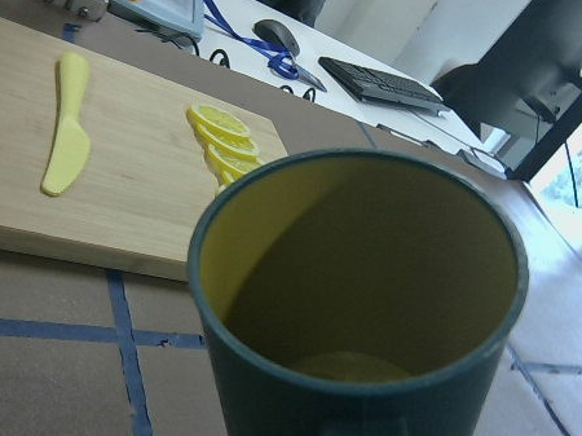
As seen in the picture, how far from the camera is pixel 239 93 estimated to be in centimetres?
66.7

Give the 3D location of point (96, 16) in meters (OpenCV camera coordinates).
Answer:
(-0.188, -0.195, 0.584)

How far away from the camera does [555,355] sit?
61.8 centimetres

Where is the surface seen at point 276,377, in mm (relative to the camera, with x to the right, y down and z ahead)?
(-3, 31, 118)

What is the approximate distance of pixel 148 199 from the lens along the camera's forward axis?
0.403 m

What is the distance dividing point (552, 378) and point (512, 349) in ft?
0.164

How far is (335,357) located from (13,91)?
1.038ft

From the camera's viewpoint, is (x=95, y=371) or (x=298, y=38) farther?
(x=298, y=38)

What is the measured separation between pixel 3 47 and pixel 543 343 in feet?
1.869

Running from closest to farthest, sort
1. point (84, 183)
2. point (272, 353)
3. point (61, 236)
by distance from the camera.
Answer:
1. point (272, 353)
2. point (61, 236)
3. point (84, 183)

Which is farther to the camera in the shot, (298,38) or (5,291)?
(298,38)

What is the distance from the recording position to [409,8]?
2.376 metres

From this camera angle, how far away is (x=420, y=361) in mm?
189

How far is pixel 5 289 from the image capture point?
0.310 m

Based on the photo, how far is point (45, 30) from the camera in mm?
524

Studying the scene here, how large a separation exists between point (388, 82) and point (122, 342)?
3.955 ft

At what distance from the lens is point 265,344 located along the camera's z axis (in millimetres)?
196

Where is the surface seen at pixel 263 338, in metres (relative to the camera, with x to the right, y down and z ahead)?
(-0.009, 0.039, 0.194)

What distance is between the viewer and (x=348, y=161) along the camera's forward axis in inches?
6.68

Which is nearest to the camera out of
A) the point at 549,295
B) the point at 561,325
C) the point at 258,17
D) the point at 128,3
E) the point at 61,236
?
the point at 61,236

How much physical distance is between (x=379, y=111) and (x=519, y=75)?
315 millimetres

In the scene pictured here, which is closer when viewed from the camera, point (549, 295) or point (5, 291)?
point (5, 291)

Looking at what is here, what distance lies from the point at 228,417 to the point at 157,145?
1.119 feet
